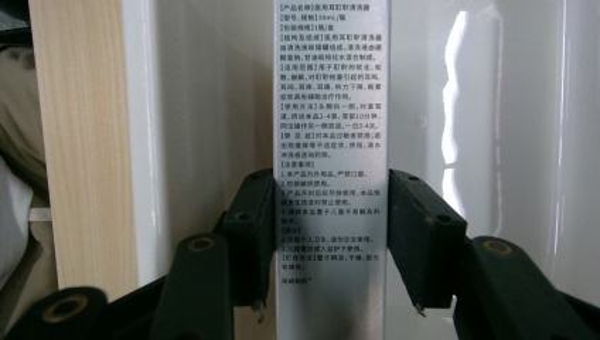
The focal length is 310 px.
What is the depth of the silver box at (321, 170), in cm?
8.7
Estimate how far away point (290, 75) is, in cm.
8.6
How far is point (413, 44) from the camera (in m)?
0.178
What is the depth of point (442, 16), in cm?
17.6
